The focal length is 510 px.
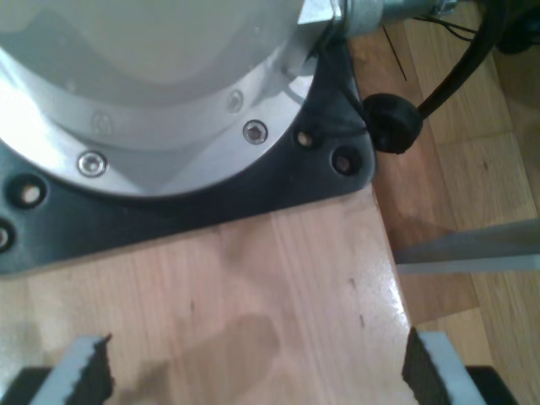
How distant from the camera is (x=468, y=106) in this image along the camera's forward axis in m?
1.074

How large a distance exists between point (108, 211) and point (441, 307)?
3.132 ft

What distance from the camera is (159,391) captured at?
17.6 cm

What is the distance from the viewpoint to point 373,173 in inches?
7.87

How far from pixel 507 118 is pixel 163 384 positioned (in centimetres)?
108.4

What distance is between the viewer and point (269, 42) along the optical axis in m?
0.088

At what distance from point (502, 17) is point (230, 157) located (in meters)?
0.142

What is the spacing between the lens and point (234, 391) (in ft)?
0.595

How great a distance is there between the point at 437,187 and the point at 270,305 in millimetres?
920

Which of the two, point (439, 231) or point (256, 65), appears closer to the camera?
point (256, 65)

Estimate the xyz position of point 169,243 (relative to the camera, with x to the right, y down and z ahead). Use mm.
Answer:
(-36, 13, 183)

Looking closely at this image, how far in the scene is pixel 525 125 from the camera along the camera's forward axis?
43.10 inches

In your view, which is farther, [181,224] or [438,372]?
[181,224]

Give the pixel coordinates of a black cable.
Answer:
[456, 76]

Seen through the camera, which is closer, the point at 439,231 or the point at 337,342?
the point at 337,342

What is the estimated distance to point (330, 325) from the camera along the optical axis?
191 mm

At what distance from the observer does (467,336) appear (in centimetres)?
101.7

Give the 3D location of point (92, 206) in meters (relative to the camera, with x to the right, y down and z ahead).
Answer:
(-0.057, 0.000, 0.164)
